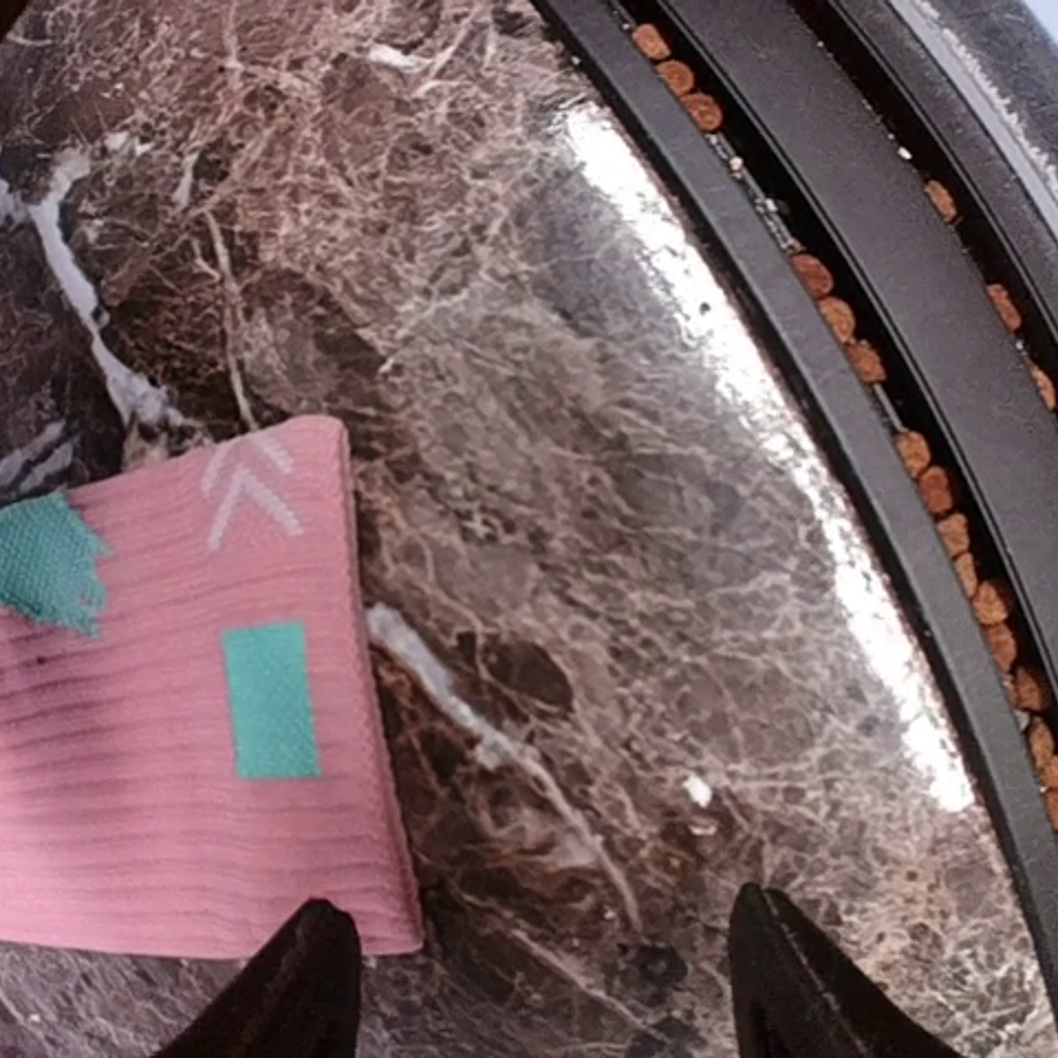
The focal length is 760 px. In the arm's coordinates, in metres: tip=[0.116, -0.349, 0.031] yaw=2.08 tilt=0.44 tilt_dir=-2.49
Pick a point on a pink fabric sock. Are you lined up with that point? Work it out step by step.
Pink fabric sock: at (173, 662)
Going straight down, the gripper lands at: (554, 874)
Offset right in the image ≈ -0.060 m
Offset up in the image ≈ 0.034 m
Image right, in the arm's axes = (cos(yaw), sin(yaw)) = (cos(2.08), sin(2.08)) = (-0.487, 0.873)
Image up, in the arm's axes = (-sin(yaw), cos(yaw)) = (-0.873, -0.487)
Move = offset right · image right + offset up · image up = -0.060 · (-0.487, 0.873) + 0.034 · (-0.873, -0.487) = (0.000, -0.069) m
Goal = tip + move = (0.116, -0.349) + (0.000, -0.069) = (0.116, -0.418) m
Length of the move = √(0.000² + (-0.069)²) = 0.069 m
Lined up (within 0.02 m)? 0.069 ≥ 0.02, so no
